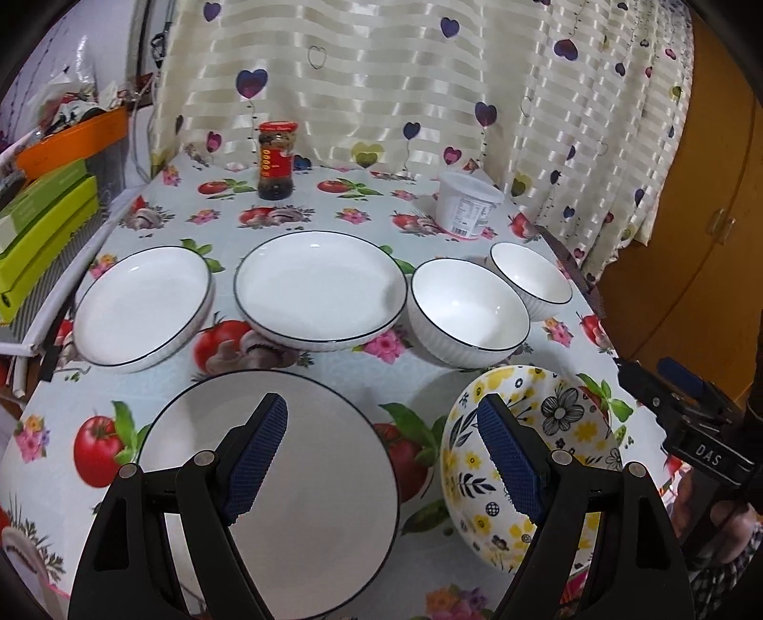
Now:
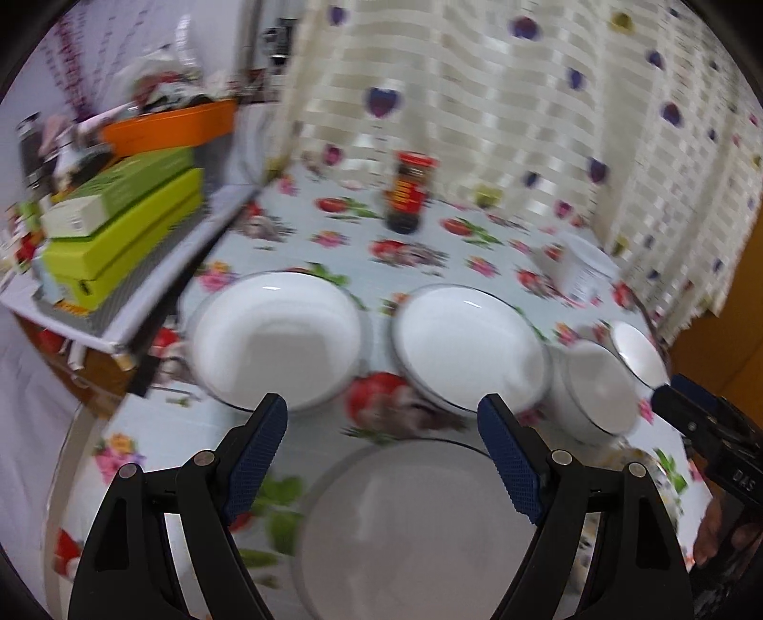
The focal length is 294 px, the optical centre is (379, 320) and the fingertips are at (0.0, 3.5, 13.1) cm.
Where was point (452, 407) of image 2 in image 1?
[294, 341]
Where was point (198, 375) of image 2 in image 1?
[82, 351]
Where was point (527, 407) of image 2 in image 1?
[380, 333]
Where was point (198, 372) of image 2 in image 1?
[82, 348]
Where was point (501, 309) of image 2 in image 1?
[359, 246]
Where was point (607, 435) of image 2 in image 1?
[483, 352]
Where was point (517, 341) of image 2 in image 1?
[375, 274]
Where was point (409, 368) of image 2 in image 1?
[250, 313]
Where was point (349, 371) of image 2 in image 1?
[196, 323]
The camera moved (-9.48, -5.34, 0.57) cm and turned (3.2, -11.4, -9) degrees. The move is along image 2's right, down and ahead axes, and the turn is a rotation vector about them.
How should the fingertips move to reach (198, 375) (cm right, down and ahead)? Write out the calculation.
Same point in image 1: (82, 351)
Lens distortion: too large to triangulate
Depth ≈ 21.9 cm
Right of the camera ≈ -15.8 cm
Down from the camera ≈ 4.9 cm
From the fingertips = (right, down, depth) − fingertips = (-15.8, 4.9, 21.9) − (0.0, 3.5, 13.1) = (-15.8, 1.4, 8.8) cm
Is that point where the fingertips would close? no
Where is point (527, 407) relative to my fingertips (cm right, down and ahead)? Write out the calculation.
Same point in image 1: (380, 333)
Lens distortion: too large to triangulate
Depth ≈ 23.7 cm
Right of the camera ≈ 13.6 cm
Down from the camera ≈ 8.0 cm
From the fingertips = (right, down, depth) − fingertips = (13.6, 8.0, 23.7) − (0.0, 3.5, 13.1) = (13.6, 4.5, 10.6) cm
Is that point where the fingertips would close? no
